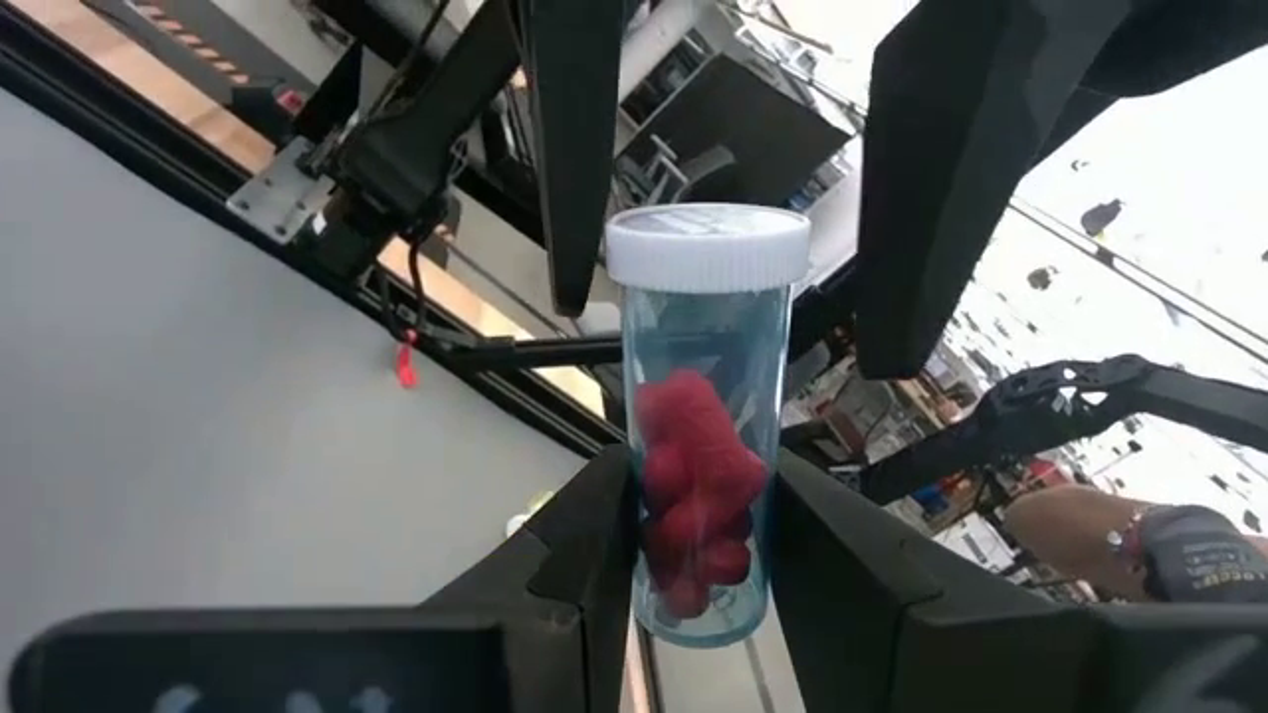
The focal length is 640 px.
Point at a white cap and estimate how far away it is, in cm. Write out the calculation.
Pixel: (702, 248)
Edge pixels: (607, 248), (807, 248)
Apparent span = 807 − 607 = 200 px
Physical span ≈ 2.4 cm
Distance = focal length × physical span / apparent span = 640 × 2.4 / 200 = 7.7 cm
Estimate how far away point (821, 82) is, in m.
4.21
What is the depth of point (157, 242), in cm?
42.8
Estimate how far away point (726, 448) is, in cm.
8.6
